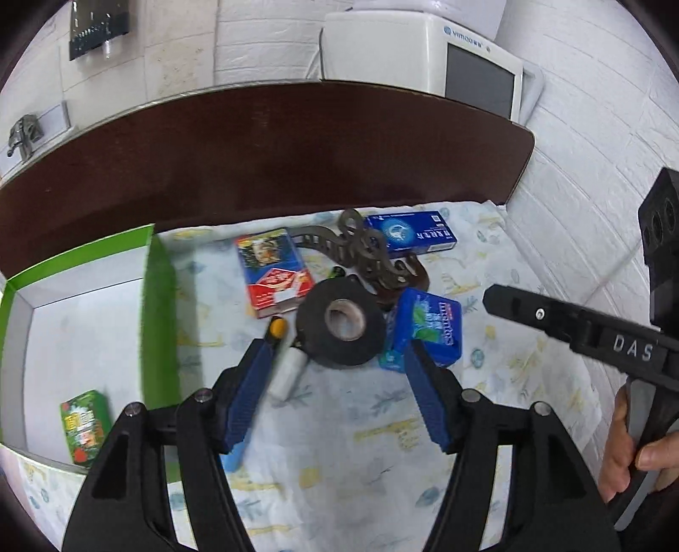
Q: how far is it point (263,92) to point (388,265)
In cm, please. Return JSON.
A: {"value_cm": 18.0}
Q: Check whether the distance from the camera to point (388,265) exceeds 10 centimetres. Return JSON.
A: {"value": true}
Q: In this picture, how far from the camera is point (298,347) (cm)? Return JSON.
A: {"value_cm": 19.5}
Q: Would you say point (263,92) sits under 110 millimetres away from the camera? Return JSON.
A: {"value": false}
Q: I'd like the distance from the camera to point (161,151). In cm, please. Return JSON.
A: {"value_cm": 16.1}
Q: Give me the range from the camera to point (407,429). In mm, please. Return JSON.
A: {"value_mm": 179}
